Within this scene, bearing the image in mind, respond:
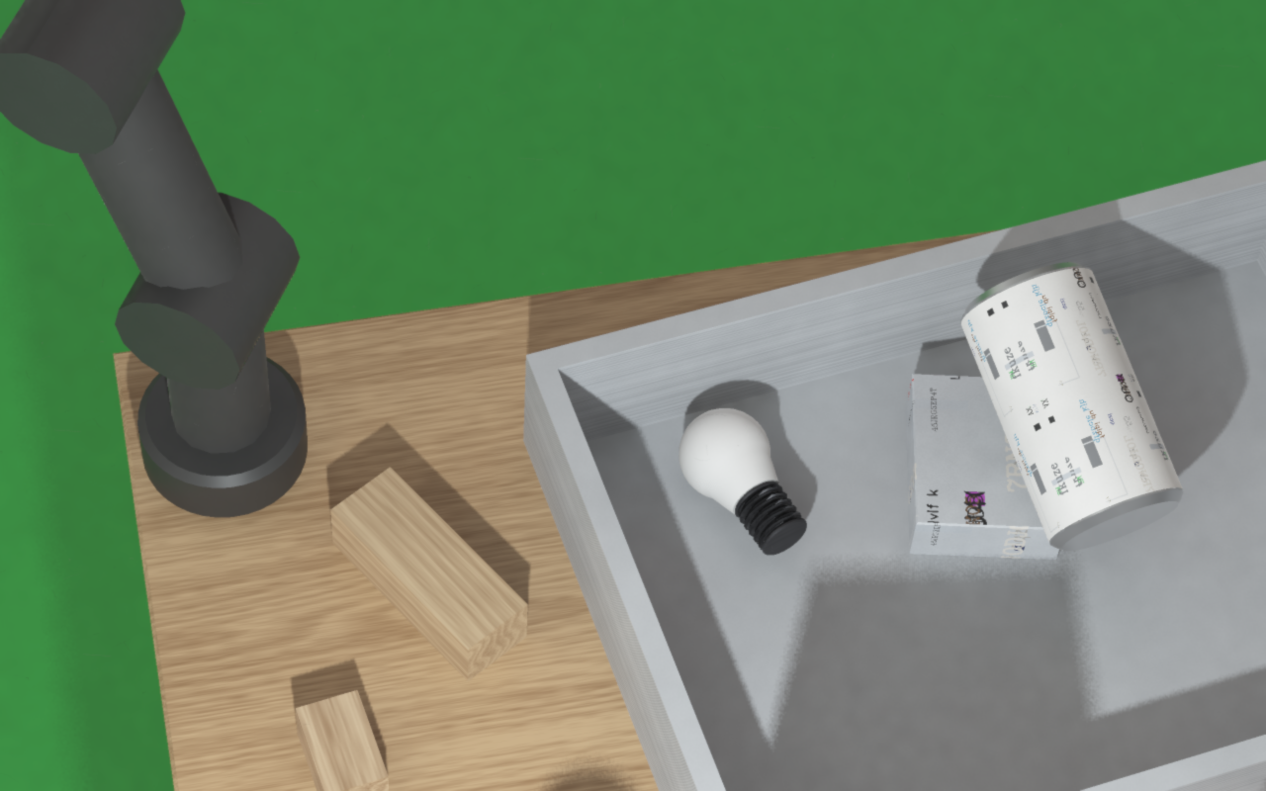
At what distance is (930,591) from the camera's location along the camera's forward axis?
5.224 feet

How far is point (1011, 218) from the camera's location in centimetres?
277.1

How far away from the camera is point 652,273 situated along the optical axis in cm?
272.4

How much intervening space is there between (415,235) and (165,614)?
118.7 centimetres

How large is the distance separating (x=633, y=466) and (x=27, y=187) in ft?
4.074

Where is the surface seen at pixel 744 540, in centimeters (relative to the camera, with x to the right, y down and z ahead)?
(5.3, 6.9, 160.3)

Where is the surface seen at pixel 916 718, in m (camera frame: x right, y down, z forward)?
(0.131, 0.149, 1.555)

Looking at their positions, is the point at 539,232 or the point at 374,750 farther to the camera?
the point at 539,232

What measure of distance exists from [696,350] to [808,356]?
0.068 meters

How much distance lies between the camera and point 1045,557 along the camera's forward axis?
5.257 feet

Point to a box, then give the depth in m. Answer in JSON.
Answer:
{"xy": [965, 476], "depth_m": 1.595}

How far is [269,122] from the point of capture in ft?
9.157

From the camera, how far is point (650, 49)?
285.1cm

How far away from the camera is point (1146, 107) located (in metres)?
2.841

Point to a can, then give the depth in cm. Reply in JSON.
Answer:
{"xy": [1071, 406], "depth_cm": 153.6}

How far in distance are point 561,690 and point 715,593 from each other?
0.292 ft

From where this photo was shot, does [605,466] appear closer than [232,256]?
No

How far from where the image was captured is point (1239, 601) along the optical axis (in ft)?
5.239

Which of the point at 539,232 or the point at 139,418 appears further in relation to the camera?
the point at 539,232
